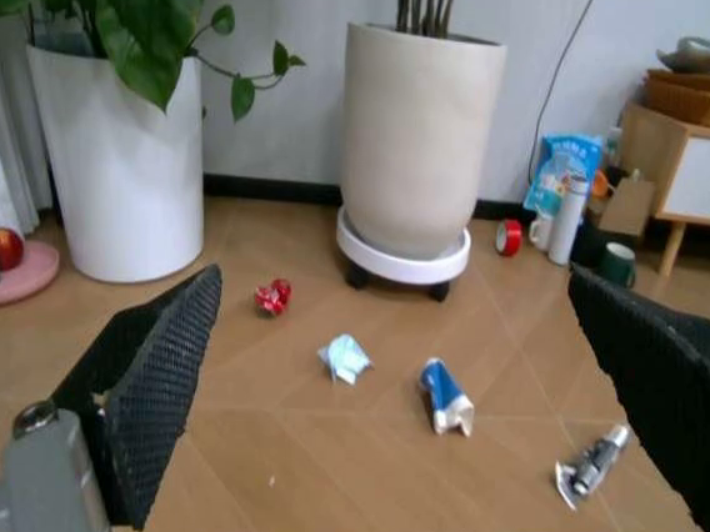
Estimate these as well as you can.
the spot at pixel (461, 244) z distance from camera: 113.9 centimeters
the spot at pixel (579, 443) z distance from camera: 81.0 centimeters
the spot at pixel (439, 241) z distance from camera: 104.8 centimeters
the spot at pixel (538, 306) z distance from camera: 117.2 centimeters
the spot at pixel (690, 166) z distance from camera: 125.3 centimeters
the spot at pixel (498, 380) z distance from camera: 92.3 centimeters
